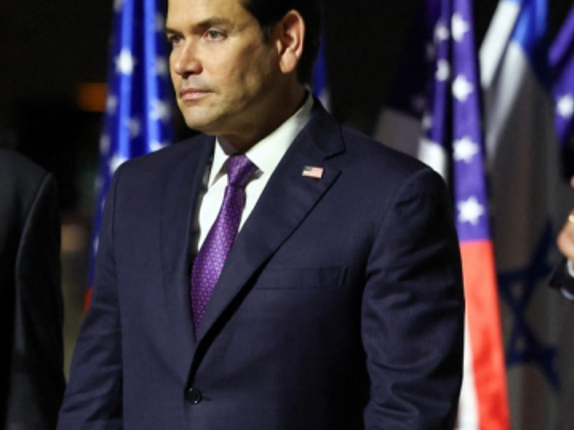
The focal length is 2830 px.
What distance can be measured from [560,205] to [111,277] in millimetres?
3822

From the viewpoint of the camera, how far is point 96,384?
15.1 ft

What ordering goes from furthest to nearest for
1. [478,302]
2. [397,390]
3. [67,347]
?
[67,347], [478,302], [397,390]

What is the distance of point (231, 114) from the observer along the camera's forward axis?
14.4 ft

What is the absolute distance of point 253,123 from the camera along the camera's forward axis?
175 inches

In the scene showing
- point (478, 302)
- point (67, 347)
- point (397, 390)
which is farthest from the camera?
point (67, 347)

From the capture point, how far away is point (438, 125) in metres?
7.81

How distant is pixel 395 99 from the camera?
8.25 metres

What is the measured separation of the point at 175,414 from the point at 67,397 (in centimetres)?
44

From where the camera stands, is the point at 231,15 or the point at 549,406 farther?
the point at 549,406

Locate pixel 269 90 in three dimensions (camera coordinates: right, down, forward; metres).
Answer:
(-0.03, -0.20, 4.44)

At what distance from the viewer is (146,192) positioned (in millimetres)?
4601

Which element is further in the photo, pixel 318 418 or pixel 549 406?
pixel 549 406

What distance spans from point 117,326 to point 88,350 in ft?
0.22

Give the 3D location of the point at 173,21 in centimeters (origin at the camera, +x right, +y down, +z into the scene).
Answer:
(-18, -30, 442)

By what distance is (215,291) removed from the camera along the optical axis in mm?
4232

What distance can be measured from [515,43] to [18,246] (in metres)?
3.28

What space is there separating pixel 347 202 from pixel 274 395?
1.05ft

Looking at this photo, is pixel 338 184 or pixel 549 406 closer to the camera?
pixel 338 184

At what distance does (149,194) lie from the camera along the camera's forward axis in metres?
4.59

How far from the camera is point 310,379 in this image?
414 centimetres

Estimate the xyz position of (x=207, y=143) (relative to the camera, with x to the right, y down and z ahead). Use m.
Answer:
(-0.13, -0.12, 4.67)

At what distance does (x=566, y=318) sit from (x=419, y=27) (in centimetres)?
94
